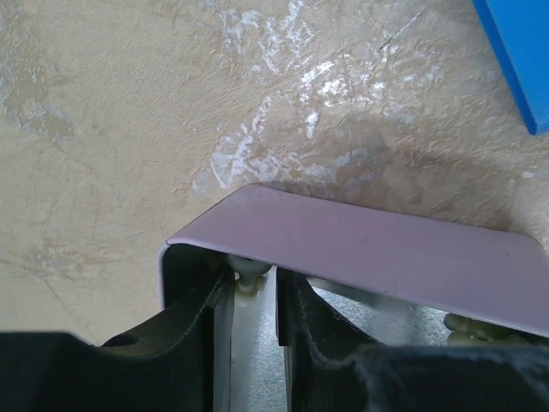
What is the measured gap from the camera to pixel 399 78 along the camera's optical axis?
113mm

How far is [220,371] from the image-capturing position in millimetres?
101

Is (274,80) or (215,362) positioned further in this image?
(274,80)

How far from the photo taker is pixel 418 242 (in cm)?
10.6

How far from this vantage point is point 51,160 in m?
0.18

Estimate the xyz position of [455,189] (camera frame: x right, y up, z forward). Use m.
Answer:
(0.059, 0.005, 0.118)

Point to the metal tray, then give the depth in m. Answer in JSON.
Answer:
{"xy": [391, 257], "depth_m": 0.098}

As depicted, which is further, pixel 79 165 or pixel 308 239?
pixel 79 165

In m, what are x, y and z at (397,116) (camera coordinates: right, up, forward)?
(0.039, 0.029, 0.117)

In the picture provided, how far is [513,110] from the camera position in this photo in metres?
0.10

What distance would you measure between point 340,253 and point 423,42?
67 mm

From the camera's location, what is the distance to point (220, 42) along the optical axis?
0.13 metres

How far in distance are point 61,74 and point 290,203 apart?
12.1 centimetres

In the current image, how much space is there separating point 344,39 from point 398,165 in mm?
44

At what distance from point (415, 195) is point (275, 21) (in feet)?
0.24

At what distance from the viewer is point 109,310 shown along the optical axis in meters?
0.21

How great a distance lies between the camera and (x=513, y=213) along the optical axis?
0.11m

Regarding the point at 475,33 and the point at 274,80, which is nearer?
the point at 475,33
